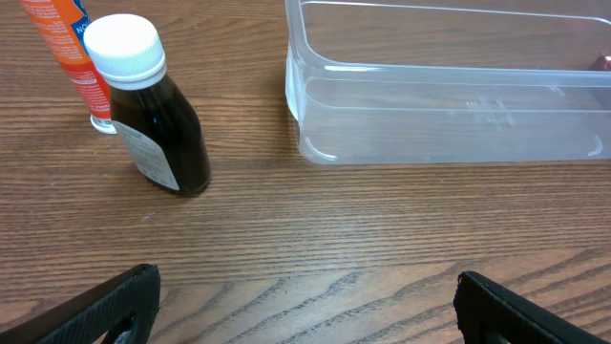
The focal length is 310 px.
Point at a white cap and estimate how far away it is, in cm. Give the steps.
Pixel: (121, 37)
Edge pixels: (94, 63), (159, 39)
Size in the image = √((159 - 94)² + (63 - 39)²) = 69 px
Actual size ≈ 2.9 cm
Distance from the camera = focal length · actual size / size in the image = 310 · 2.9 / 69 = 13.0 cm
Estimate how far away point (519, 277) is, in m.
0.207
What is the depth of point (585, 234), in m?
0.232
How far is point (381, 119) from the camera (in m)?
0.208
